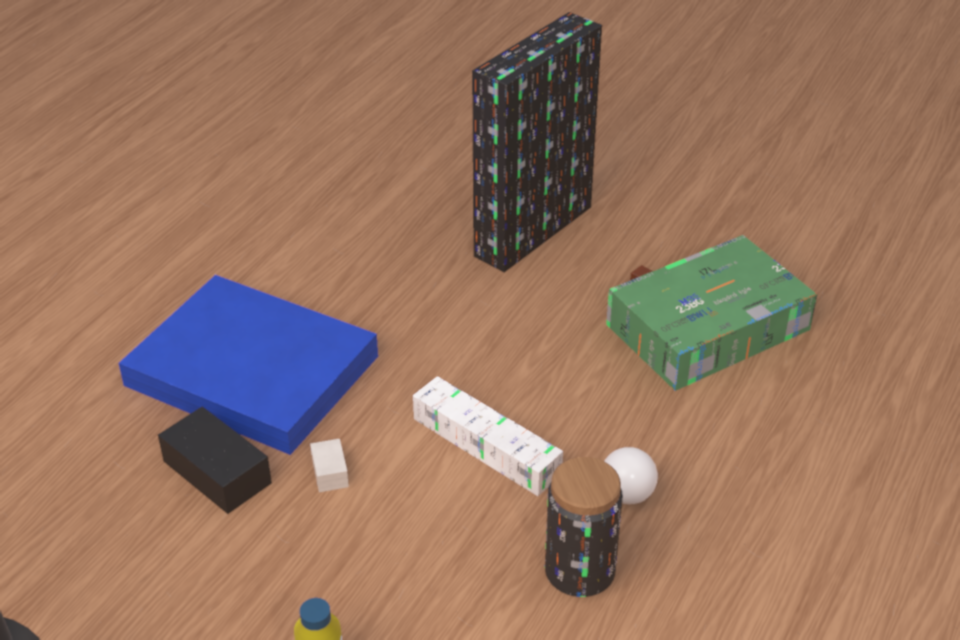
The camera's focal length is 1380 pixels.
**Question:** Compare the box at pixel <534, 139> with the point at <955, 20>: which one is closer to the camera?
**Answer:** box at pixel <534, 139>

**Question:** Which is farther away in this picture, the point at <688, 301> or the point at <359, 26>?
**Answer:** point at <359, 26>

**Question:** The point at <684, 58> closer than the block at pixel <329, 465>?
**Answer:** No

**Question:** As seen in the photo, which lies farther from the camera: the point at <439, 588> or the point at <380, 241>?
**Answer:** point at <380, 241>

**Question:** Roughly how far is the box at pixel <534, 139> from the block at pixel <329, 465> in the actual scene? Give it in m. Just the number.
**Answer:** 0.52

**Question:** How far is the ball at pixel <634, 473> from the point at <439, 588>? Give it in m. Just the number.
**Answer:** 0.25

